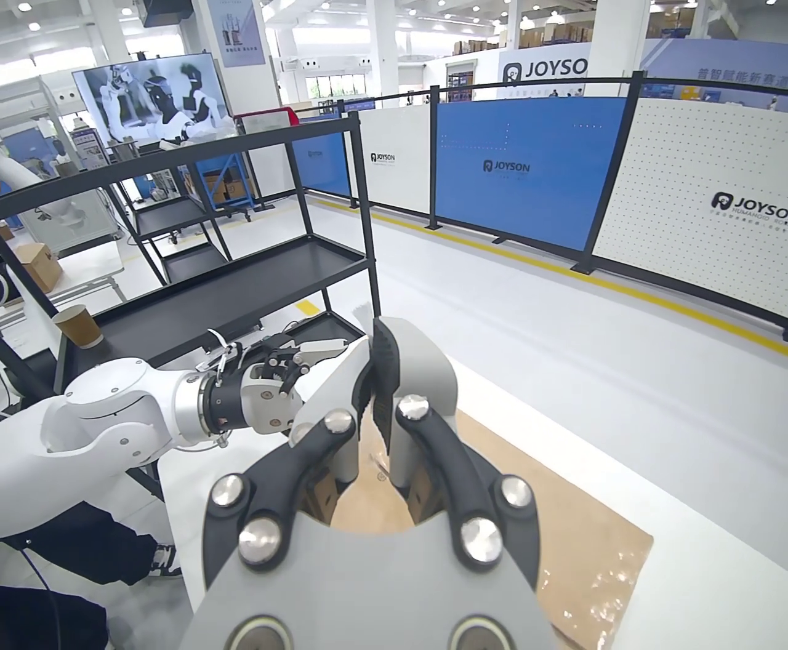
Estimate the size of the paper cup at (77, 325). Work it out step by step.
Real size ≈ 9.6 cm
Edge pixels: (66, 309), (91, 346)
Apparent size = √((91 - 66)² + (346 - 309)²) = 45 px
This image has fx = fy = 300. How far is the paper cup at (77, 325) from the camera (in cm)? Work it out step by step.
Distance = focal length × real size / apparent size = 300 × 9.6 / 45 = 64.0 cm
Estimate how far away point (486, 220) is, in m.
2.429
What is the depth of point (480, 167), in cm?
224.2
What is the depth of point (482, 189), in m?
2.320
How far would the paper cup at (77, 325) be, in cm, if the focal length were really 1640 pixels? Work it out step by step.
Distance = focal length × real size / apparent size = 1640 × 9.6 / 45 = 349.9 cm
